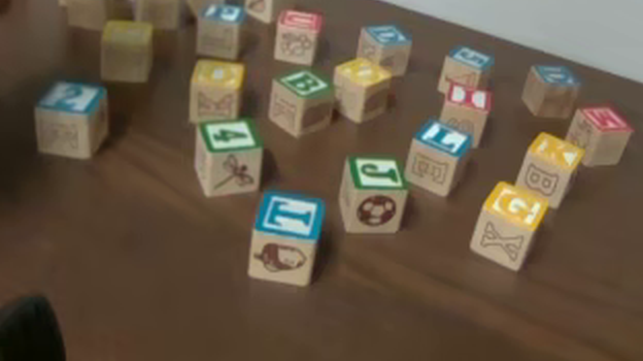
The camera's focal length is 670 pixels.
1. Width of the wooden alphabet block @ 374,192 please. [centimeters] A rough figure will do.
About 4 centimeters
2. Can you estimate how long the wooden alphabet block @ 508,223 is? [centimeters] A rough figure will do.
About 4 centimeters
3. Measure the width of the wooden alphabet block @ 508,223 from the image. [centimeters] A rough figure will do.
About 3 centimeters
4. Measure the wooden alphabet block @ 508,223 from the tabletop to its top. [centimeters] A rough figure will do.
About 3 centimeters
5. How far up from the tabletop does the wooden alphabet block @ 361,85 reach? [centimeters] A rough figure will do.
About 3 centimeters
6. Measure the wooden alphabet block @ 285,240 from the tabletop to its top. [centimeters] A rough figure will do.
About 3 centimeters
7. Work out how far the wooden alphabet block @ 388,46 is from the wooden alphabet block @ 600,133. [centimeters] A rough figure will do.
About 17 centimeters
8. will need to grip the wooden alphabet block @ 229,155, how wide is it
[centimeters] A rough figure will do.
About 4 centimeters
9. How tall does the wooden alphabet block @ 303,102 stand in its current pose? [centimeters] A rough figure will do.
About 3 centimeters
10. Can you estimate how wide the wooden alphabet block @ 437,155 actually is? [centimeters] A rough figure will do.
About 3 centimeters
